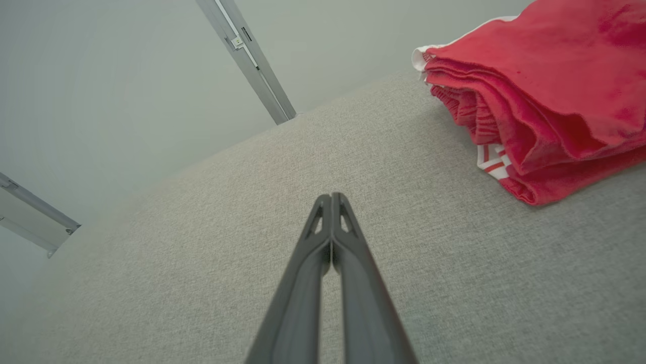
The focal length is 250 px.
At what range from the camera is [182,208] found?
35.1 centimetres

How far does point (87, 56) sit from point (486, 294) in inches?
36.71

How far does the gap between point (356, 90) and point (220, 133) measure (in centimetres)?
53.0

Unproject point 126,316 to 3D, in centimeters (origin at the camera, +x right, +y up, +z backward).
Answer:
(-20.1, -13.7, -24.8)

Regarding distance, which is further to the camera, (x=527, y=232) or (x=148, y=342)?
(x=148, y=342)

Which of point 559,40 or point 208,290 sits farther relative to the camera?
point 208,290

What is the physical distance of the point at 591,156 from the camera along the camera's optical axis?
12.7 cm

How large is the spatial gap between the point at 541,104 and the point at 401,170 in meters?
0.110

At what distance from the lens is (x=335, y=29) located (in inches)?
24.60

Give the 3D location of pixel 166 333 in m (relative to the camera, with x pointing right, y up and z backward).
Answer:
(-0.136, -0.132, -0.213)

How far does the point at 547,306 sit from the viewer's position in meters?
0.125

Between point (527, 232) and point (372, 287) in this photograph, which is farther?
point (527, 232)

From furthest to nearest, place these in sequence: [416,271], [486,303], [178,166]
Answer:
[178,166] > [416,271] > [486,303]

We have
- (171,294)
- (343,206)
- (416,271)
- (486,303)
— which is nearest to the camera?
(343,206)

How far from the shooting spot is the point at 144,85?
26.58 inches

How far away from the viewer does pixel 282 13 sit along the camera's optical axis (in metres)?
0.599

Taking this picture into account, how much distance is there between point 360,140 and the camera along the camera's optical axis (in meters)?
0.285

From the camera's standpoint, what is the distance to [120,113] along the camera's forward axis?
2.369 ft

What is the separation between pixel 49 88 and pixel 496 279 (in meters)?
1.054

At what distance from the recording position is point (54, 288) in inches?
14.58

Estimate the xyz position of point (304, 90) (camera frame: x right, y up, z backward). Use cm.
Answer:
(-5.3, 26.6, -72.5)

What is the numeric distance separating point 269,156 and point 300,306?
12.00 inches

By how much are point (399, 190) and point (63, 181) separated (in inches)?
46.99
